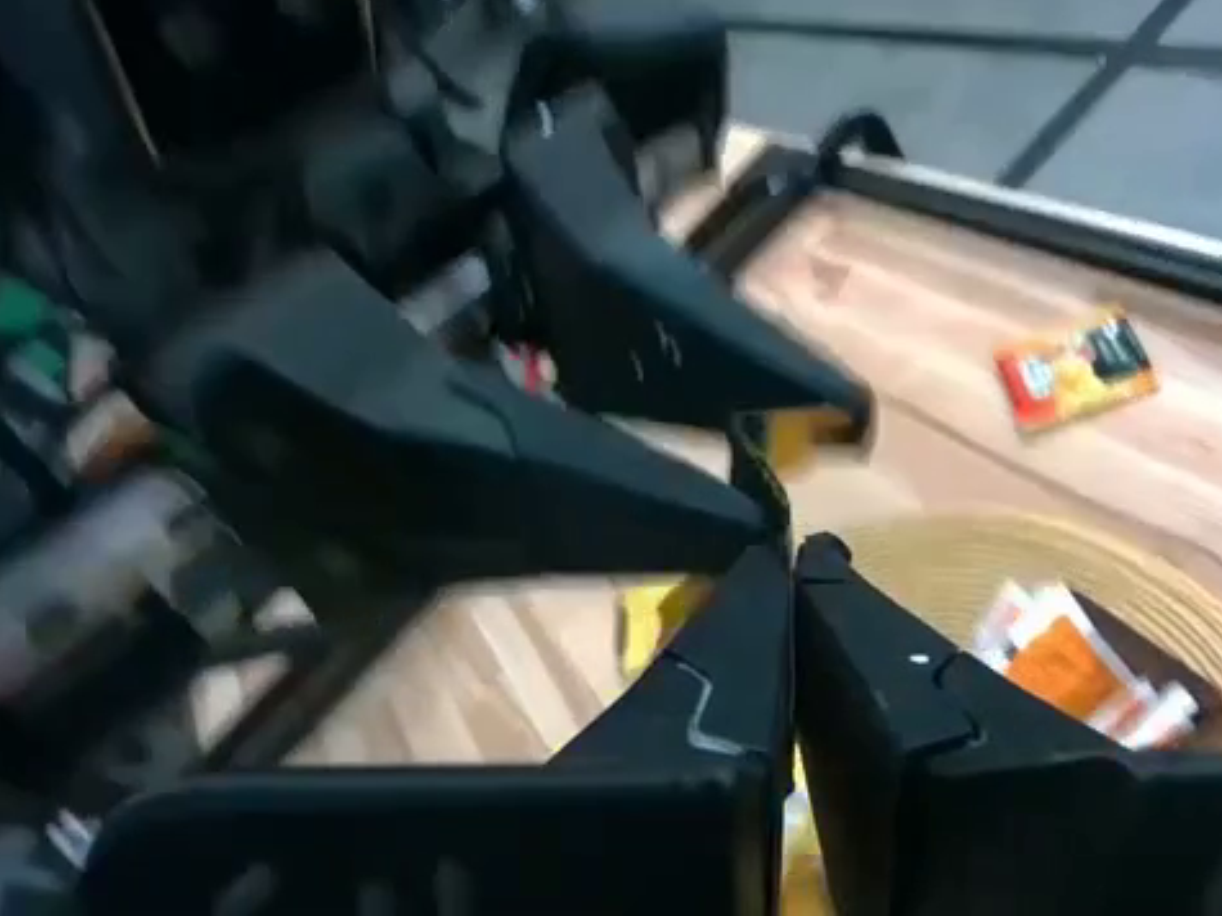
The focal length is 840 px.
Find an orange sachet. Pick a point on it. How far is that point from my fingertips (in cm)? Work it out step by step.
Where the fingertips would meet: at (801, 589), depth ≈ 10.9 cm
Orange sachet: at (1079, 366), depth ≈ 47.9 cm
Ahead = object depth − fingertip depth = 47.9 − 10.9 = 37.0 cm
Right of the fingertips ≈ 19.5 cm
Down from the fingertips ≈ -6.4 cm
Straight-line distance = √(ahead² + right² + down²) = √(37.0² + 19.5² + (-6.4)²) = 42.3 cm
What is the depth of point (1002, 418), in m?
0.49
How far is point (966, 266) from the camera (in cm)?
57.5
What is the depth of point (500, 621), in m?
0.62
